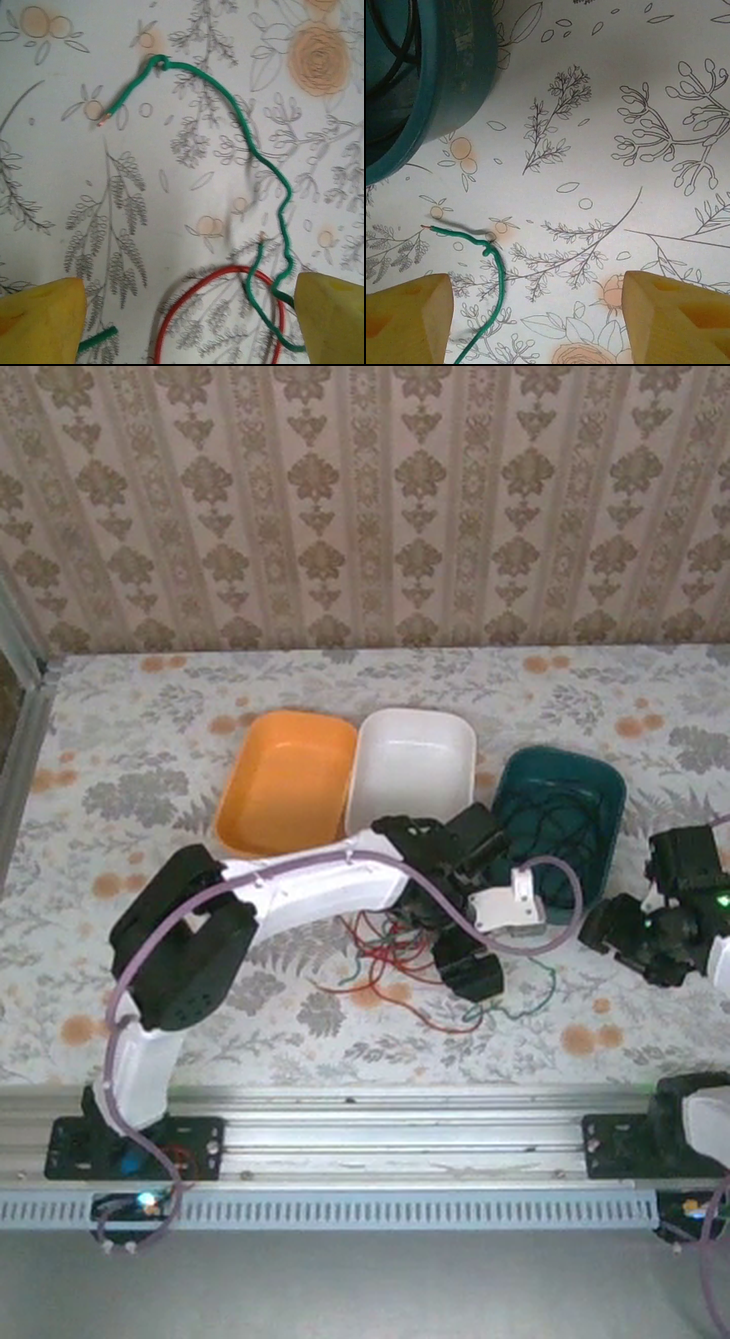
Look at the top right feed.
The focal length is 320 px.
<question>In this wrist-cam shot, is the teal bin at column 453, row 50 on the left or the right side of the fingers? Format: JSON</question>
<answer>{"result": "left"}</answer>
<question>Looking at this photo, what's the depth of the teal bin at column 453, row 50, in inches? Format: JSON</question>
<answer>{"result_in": 3.7}</answer>
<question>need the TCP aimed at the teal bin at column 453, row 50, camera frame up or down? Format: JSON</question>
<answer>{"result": "up"}</answer>
